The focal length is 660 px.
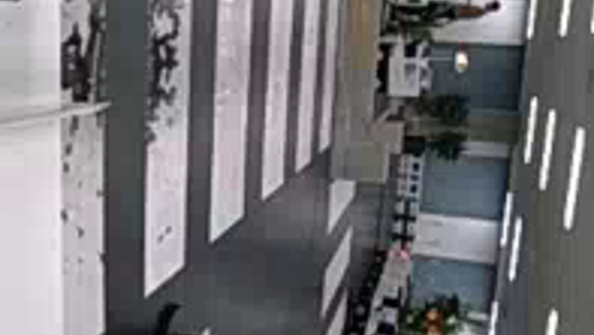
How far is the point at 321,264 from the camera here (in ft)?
21.916

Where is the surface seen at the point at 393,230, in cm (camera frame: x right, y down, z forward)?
(190.9, 128.3, 1356.8)

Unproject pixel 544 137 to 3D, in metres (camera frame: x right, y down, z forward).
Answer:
(3.948, -0.492, 11.006)

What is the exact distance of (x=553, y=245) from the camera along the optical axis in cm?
903.7

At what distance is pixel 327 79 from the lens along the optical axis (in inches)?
234.97

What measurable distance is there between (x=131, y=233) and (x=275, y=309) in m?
2.713

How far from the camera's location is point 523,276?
11.074m

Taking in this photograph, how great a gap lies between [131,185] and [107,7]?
65.2cm

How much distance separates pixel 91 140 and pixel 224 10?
51.07 inches

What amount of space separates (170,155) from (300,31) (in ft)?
7.536

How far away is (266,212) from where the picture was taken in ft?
14.238

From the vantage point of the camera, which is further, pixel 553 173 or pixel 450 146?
pixel 450 146

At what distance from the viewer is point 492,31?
42.378 feet

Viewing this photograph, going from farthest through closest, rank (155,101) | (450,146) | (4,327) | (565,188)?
(450,146) > (565,188) > (155,101) > (4,327)

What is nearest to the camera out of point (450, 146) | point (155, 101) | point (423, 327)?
point (155, 101)

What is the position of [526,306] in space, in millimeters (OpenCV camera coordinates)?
(3506, 2149, 10535)

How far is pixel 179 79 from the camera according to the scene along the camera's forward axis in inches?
105.13

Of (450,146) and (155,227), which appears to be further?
(450,146)

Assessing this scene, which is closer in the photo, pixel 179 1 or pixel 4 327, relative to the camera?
pixel 4 327

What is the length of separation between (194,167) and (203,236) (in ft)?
1.320

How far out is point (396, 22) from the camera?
9.538 metres

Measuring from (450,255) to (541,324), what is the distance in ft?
13.822

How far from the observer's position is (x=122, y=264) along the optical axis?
91.65 inches
